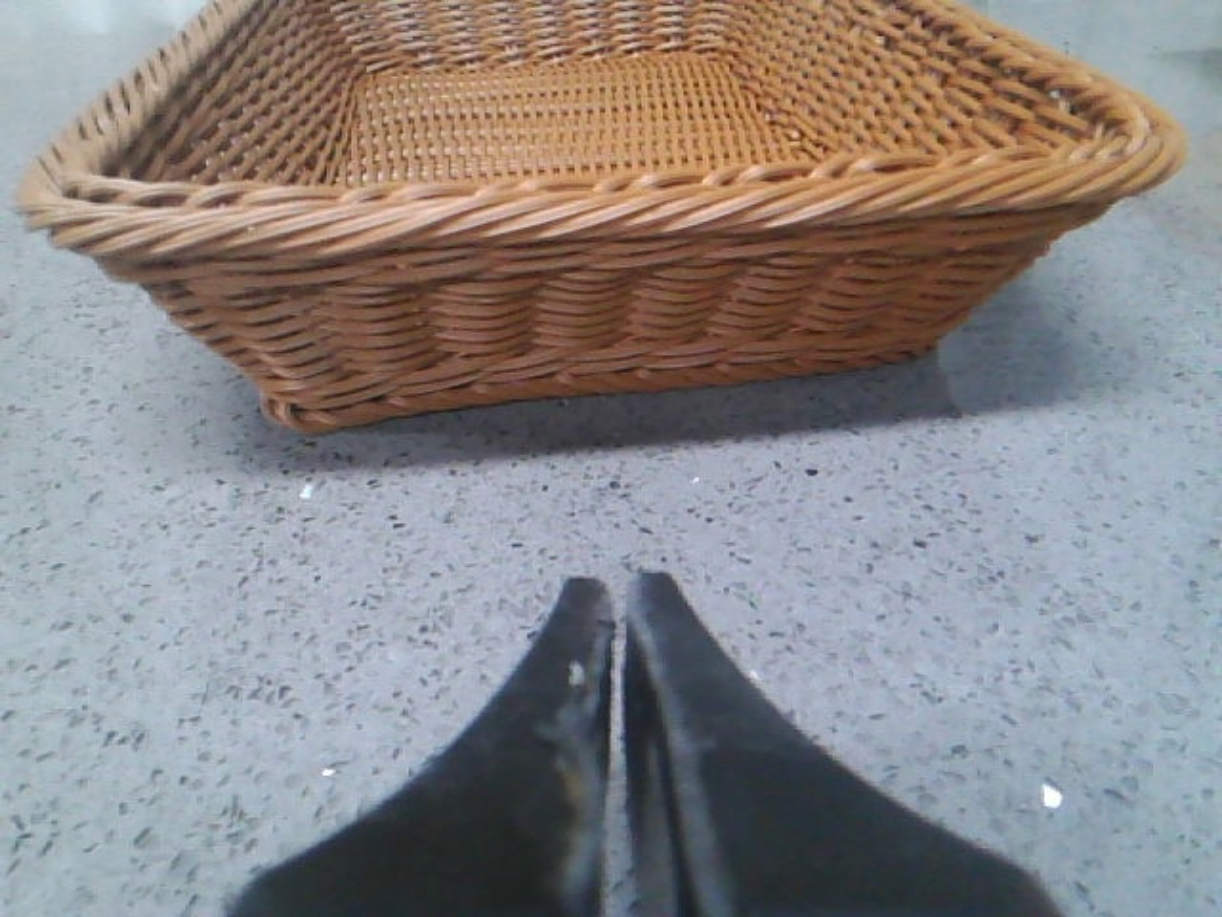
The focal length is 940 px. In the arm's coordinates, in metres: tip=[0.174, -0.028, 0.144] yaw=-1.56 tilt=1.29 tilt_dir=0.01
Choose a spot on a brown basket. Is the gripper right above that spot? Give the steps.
Brown basket: at (409, 205)
Going straight down, the gripper lands at: (603, 859)
Error right in the picture ≈ -0.037 m
Error up in the picture ≈ 0.087 m
Picture right, in the arm's axes = (cos(yaw), sin(yaw)) = (cos(-1.56), sin(-1.56)) = (0.011, -1.000)
Picture up, in the arm's axes = (-sin(yaw), cos(yaw)) = (1.000, 0.011)
Move = error right × picture right + error up × picture up = -0.037 × (0.011, -1.000) + 0.087 × (1.000, 0.011) = (0.087, 0.038) m
Target = tip + move = (0.174, -0.028) + (0.087, 0.038) = (0.261, 0.010) m
Length of the move = √(0.087² + 0.038²) = 0.095 m
Lined up (within 0.02 m)? 0.095 ≥ 0.02, so no
